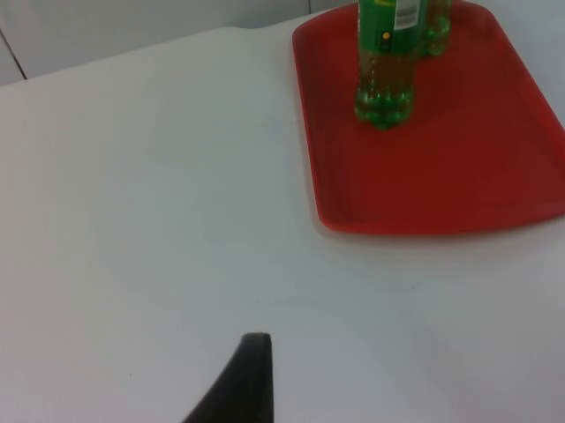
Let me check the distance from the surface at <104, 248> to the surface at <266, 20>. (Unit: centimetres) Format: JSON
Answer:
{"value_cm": 42.3}
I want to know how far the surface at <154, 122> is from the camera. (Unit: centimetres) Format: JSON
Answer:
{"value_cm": 61.8}
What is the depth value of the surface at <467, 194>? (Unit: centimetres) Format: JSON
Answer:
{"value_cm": 51.6}
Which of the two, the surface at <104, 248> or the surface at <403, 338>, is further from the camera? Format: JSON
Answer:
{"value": "surface at <104, 248>"}
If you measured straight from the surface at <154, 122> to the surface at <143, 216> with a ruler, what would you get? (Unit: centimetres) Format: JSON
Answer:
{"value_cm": 14.2}
